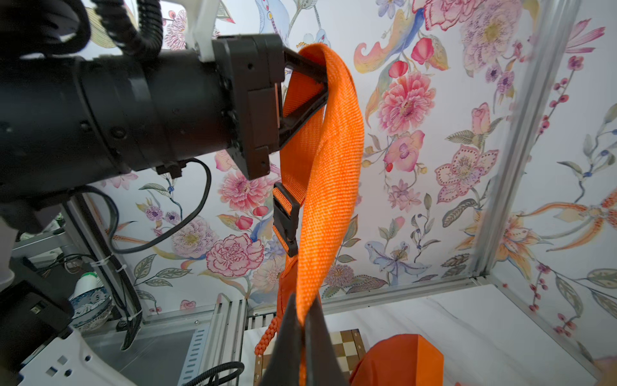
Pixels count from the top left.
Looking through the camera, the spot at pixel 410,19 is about 416 millimeters away.
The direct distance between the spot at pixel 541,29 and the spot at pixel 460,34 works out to 175 millimeters.
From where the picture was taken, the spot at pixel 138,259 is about 547 millimeters away.
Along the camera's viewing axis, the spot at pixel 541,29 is 441 millimeters out.
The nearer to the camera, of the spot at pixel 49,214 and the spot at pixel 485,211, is the spot at pixel 49,214.
